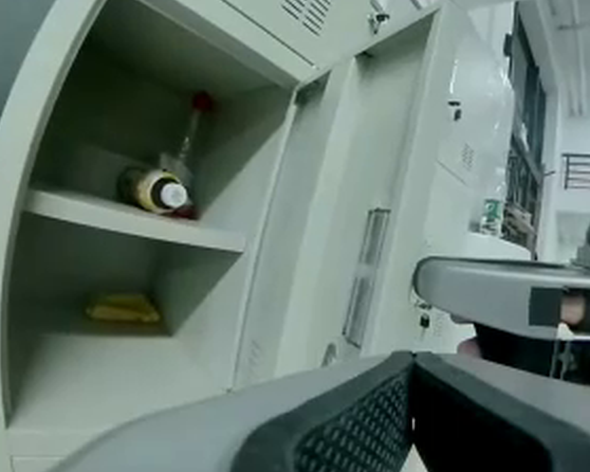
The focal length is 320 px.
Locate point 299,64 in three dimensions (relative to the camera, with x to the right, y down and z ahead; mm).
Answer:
(-5, -216, 382)

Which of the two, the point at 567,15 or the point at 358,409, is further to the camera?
the point at 567,15

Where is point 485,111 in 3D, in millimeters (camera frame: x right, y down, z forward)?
(548, -374, 783)

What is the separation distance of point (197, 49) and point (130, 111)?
0.29 metres

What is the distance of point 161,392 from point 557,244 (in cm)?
623.5

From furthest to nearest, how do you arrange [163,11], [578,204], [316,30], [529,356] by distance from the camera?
[578,204] → [316,30] → [163,11] → [529,356]

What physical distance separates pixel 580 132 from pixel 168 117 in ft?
21.26

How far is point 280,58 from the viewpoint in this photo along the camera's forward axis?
14.32 inches

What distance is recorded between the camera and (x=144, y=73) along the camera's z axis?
1.850 feet

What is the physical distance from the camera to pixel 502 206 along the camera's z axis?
83.4 centimetres

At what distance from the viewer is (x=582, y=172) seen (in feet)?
13.28

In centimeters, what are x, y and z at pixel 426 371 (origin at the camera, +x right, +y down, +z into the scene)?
(3.8, 4.4, 9.2)

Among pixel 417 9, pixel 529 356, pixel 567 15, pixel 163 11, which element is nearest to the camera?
pixel 529 356

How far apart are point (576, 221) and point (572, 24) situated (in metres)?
3.44

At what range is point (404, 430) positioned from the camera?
94 mm

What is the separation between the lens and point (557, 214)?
14.443ft

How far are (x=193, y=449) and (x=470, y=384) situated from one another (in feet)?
0.23

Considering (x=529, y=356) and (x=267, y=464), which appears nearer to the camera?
(x=267, y=464)

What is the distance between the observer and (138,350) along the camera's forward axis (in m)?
0.52

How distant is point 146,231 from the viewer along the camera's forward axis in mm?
329

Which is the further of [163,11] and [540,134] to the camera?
[540,134]

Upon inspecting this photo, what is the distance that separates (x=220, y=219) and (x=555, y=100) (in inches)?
244.88

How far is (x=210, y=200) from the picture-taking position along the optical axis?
0.57m
